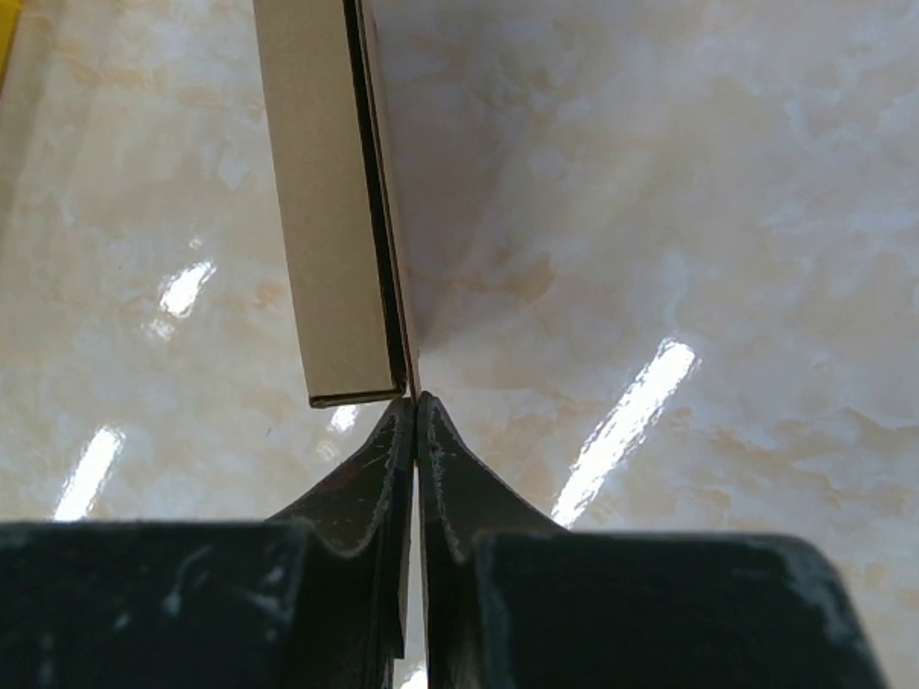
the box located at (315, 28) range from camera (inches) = 6.0
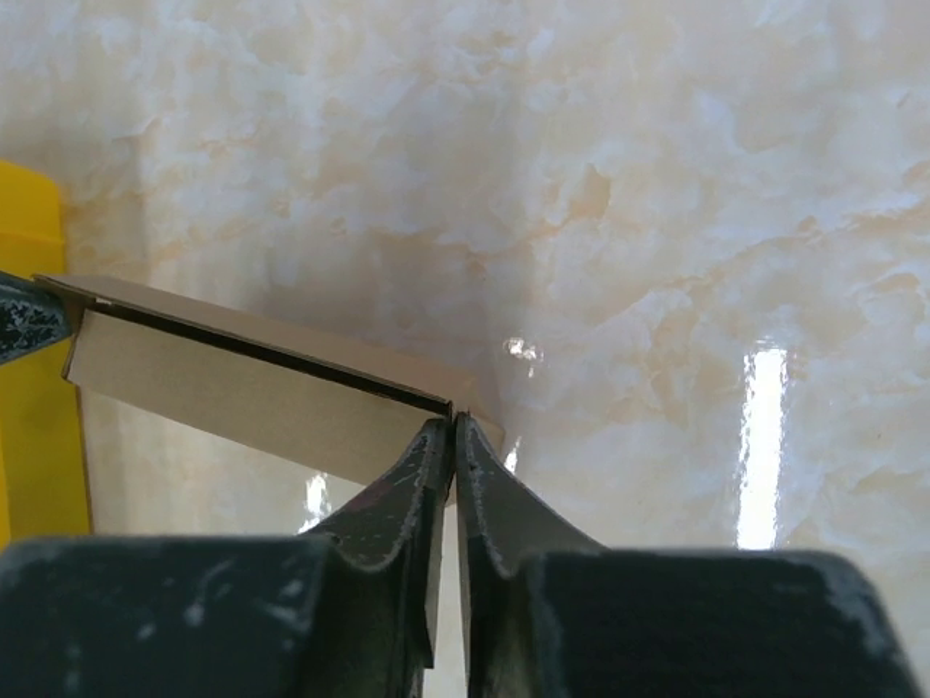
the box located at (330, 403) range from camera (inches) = 6.5
